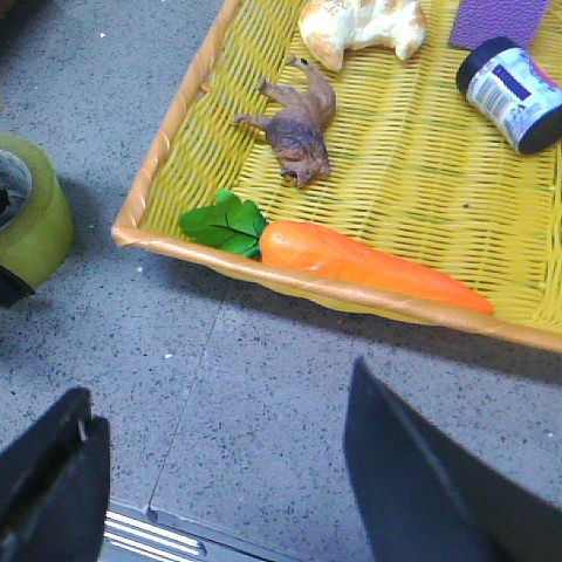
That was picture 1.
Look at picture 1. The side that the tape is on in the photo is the left.
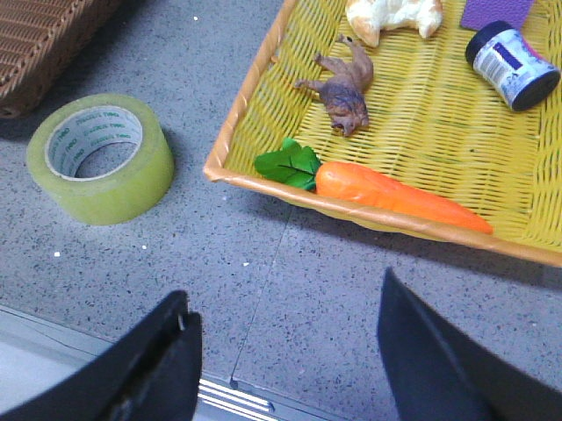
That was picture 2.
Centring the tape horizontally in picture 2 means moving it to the right.
